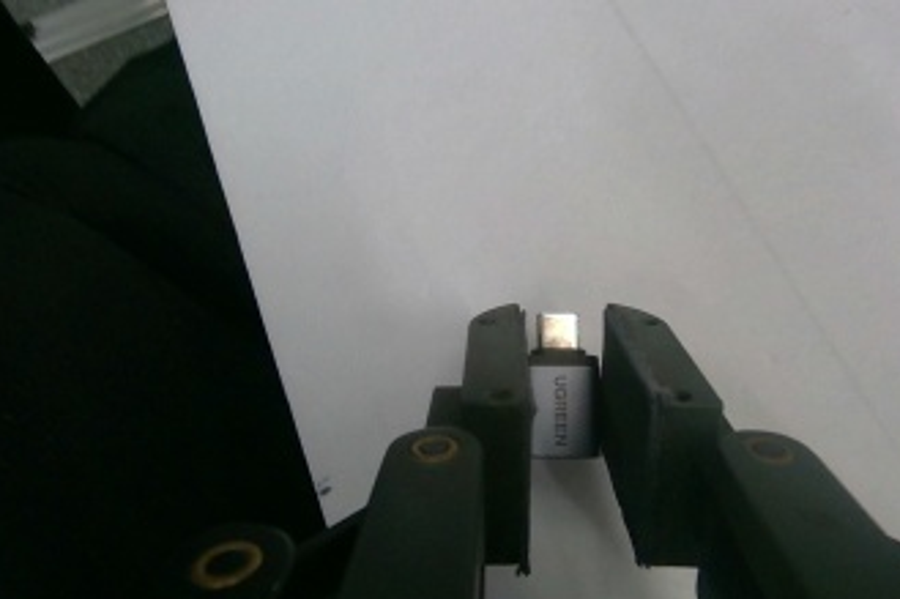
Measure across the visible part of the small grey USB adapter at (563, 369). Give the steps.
Real size: about 2.3 cm
Endpoints: (563, 315), (563, 458)
Apparent size = 458 - 315 = 143 px
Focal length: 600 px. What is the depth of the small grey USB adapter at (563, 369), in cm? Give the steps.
Distance from the camera = focal length * real size / apparent size = 600 * 2.3 / 143 = 9.7 cm
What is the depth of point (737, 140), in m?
0.138
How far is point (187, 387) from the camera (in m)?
0.146
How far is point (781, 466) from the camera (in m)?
0.067
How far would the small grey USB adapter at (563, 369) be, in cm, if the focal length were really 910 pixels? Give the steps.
Distance from the camera = focal length * real size / apparent size = 910 * 2.3 / 143 = 14.6 cm
